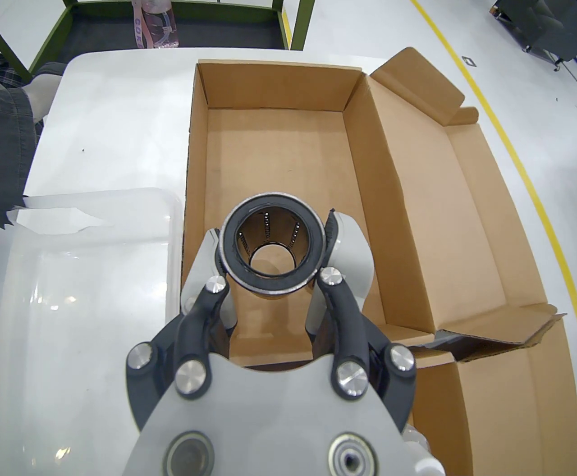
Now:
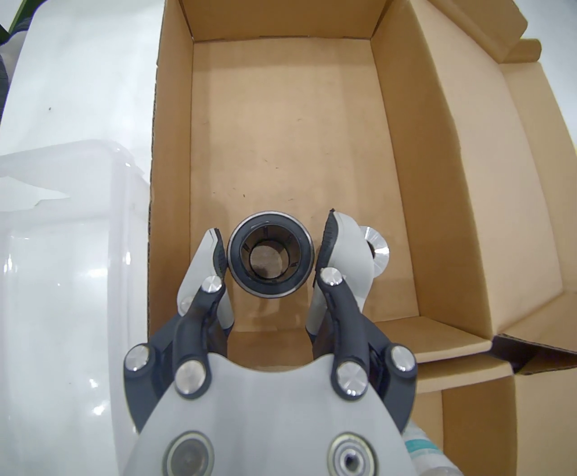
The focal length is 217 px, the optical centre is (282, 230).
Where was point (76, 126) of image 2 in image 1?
[107, 168]
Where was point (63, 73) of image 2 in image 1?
[96, 123]
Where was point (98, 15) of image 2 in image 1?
[127, 77]
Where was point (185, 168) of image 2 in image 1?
[201, 205]
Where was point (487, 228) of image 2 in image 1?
[425, 251]
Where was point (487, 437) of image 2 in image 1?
[445, 420]
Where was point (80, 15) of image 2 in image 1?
[110, 74]
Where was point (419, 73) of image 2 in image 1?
[376, 142]
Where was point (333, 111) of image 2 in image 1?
[315, 165]
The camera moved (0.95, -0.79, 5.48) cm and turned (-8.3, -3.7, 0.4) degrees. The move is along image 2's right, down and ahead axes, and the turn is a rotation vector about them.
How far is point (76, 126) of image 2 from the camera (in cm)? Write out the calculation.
Match in image 1: (107, 168)
Lens distortion: too large to triangulate
Estimated depth ≈ 21.2 cm
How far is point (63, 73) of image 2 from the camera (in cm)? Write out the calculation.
Match in image 1: (96, 123)
Lens distortion: too large to triangulate
Estimated depth ≈ 22.2 cm
